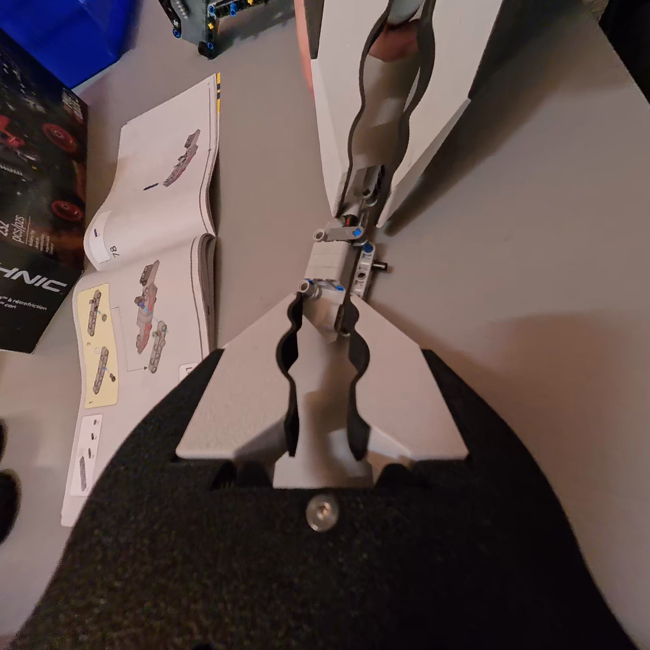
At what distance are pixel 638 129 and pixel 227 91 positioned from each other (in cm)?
30.6

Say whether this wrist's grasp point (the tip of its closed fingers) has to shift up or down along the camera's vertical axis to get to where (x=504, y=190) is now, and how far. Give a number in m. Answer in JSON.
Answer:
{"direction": "up", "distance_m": 0.060}

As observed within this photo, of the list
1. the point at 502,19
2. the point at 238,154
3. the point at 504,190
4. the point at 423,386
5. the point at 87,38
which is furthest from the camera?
the point at 87,38

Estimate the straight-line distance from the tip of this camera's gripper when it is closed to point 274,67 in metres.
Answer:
0.242

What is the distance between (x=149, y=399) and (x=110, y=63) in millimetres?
458

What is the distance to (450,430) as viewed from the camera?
6.9 cm

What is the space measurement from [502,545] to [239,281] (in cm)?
18.9

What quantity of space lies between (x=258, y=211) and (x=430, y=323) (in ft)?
0.496

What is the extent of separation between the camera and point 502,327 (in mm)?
135

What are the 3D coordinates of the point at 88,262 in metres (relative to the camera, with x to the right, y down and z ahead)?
(-0.229, -0.061, 0.265)

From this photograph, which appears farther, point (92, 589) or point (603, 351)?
point (603, 351)

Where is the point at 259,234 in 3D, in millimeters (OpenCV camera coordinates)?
(-48, -67, 202)

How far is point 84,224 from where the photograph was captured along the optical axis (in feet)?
0.927

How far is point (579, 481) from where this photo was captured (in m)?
0.111

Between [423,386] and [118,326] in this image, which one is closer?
[423,386]

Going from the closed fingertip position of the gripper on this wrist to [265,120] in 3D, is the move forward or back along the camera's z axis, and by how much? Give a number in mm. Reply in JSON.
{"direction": "forward", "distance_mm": 80}

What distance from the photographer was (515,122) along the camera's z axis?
0.159 meters

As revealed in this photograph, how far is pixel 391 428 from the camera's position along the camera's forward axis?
0.069 meters

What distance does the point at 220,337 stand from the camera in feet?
0.623

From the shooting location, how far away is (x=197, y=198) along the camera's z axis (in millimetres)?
214

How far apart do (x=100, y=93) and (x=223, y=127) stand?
9.77 inches

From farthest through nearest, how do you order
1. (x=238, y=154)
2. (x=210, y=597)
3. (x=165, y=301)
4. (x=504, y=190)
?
(x=238, y=154) → (x=165, y=301) → (x=504, y=190) → (x=210, y=597)

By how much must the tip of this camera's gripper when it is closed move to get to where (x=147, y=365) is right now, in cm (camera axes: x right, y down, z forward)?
(-12.9, 4.4, 4.6)

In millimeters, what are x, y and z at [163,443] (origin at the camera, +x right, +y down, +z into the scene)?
(-39, 28, 65)

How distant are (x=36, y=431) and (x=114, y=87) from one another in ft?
1.318

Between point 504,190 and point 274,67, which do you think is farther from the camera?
point 274,67

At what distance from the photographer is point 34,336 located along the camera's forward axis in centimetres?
25.2
